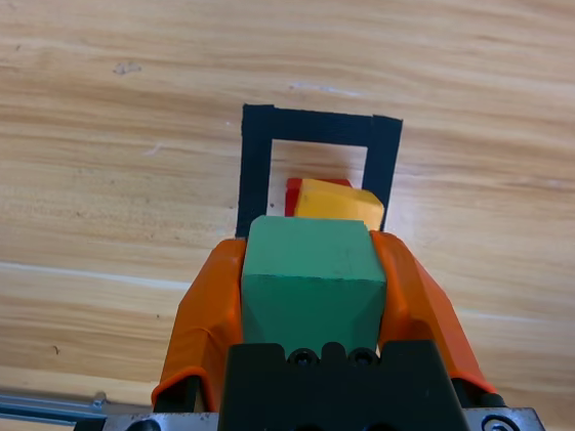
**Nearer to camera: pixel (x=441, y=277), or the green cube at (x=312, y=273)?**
green cube at (x=312, y=273)

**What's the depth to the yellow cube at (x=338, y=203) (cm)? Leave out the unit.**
19.1

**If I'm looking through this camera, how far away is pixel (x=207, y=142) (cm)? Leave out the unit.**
26.8

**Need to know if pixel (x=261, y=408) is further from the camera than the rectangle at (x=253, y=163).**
nope

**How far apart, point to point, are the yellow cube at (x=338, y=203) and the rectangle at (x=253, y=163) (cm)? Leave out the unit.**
9.7

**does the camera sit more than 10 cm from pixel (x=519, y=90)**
yep

